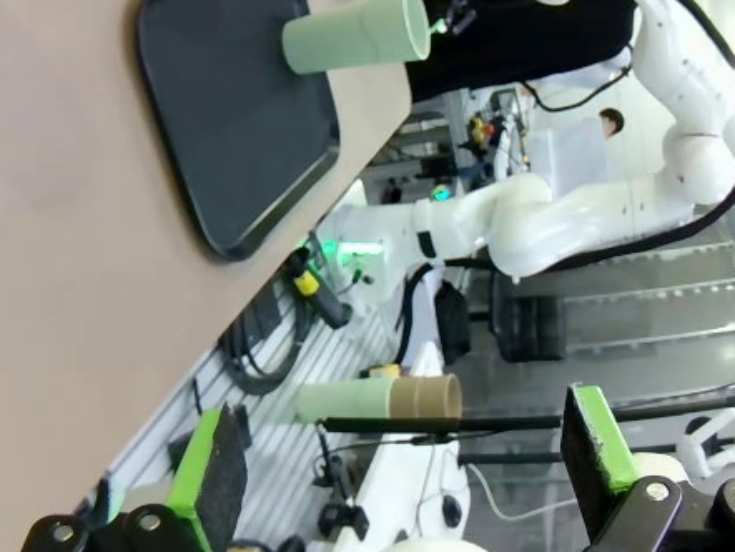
Operator: What's the end-to-end length of the pale green cup at x=381, y=29, in mm? Digits only.
Robot: 167
Operator: I'm about to grab the pale green cup at x=381, y=29. How wide is it, in mm? Digits only.
Robot: 72
Operator: Give me the range from the camera to the pale green cup at x=381, y=29. (in mm) Digits only.
Robot: 644
